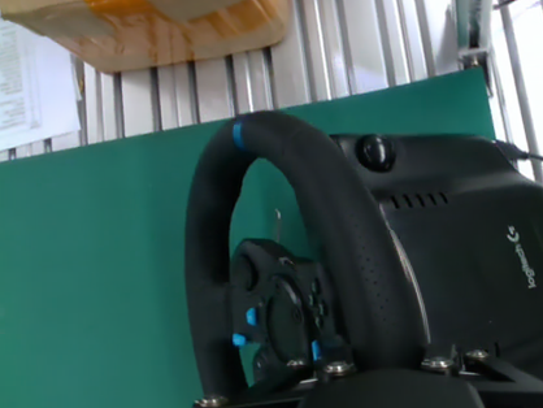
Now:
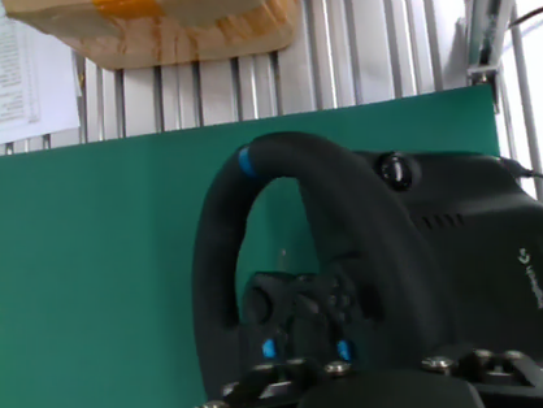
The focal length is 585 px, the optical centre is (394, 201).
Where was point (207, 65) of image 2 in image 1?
[202, 64]
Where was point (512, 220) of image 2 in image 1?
[502, 198]
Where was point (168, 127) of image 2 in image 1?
[165, 126]
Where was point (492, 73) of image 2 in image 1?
[484, 56]
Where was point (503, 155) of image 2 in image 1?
[499, 138]
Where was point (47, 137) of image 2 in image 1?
[48, 141]
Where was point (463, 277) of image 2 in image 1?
[455, 253]
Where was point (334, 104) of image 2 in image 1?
[328, 96]
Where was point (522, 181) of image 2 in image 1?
[519, 163]
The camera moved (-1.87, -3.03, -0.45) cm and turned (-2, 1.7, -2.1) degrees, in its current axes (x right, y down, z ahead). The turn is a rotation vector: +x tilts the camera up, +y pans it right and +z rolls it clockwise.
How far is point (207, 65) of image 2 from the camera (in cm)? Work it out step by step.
Same point in image 1: (202, 64)
Lens distortion: small
With the camera's turn undone = (202, 64) rotated by (2, -1.7, 2.1) degrees = (186, 33)
Shift in y = 33 − 65 = -32 px
Pixels from centre = 33 − 201 = -168 px
Depth = (focal length × move down − pixels from centre × move ahead) / shift = (585 × (-3.03) − (-168) × (-0.45)) / (-32) = (-1772.55 − 75.6) / (-32) = -1848.15 / (-32) = 57.8 cm
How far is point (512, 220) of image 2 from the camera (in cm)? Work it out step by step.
Same point in image 1: (502, 198)
Lens distortion: small
With the camera's turn undone = (502, 198) rotated by (2, -1.7, 2.1) degrees = (485, 181)
Shift in y = 181 − 220 = -39 px
Pixels from centre = 181 − 201 = -20 px
Depth = (focal length × move down − pixels from centre × move ahead) / shift = (585 × (-3.03) − (-20) × (-0.45)) / (-39) = (-1772.55 − 9) / (-39) = -1781.55 / (-39) = 45.7 cm
